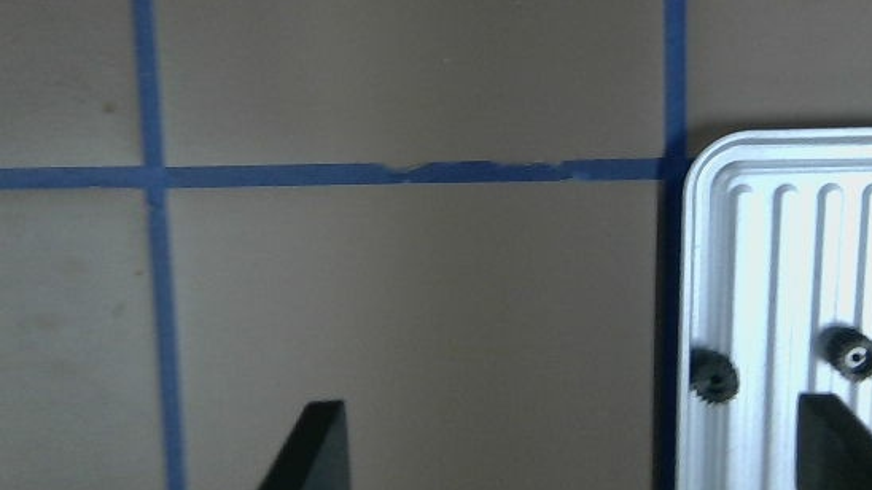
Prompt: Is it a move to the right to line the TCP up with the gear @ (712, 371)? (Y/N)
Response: Y

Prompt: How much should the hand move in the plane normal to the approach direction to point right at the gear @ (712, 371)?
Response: right 7.8 centimetres, then down 6.3 centimetres

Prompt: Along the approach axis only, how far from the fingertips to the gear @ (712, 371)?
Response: 17.0 centimetres

